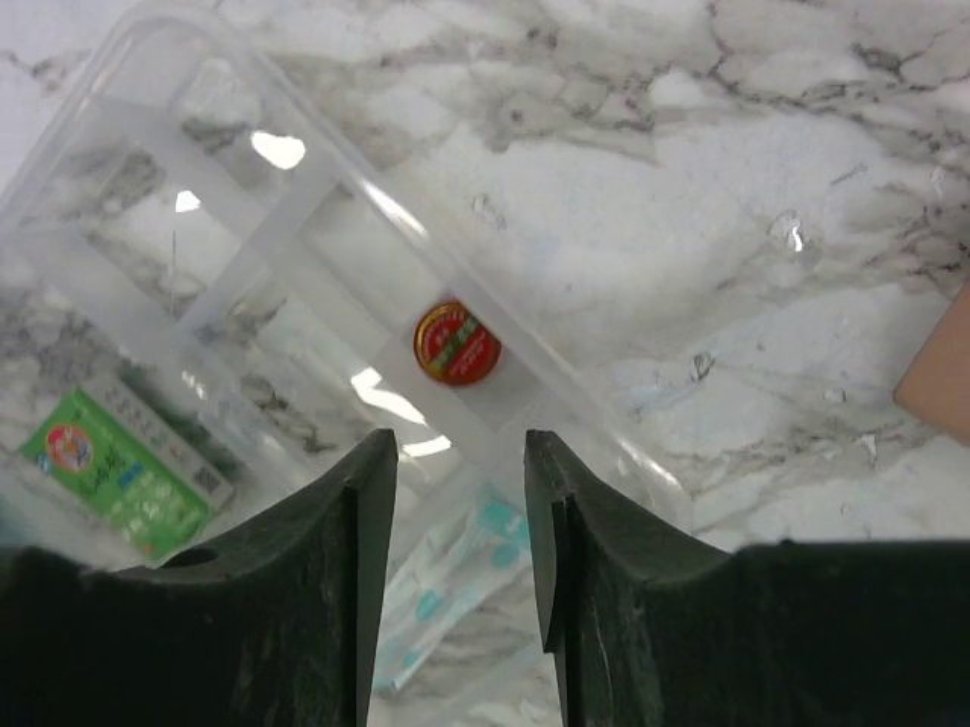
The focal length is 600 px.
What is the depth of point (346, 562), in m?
0.090
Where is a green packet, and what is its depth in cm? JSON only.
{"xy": [109, 450], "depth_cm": 18.1}
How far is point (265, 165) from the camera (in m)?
0.176
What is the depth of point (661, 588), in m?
0.043
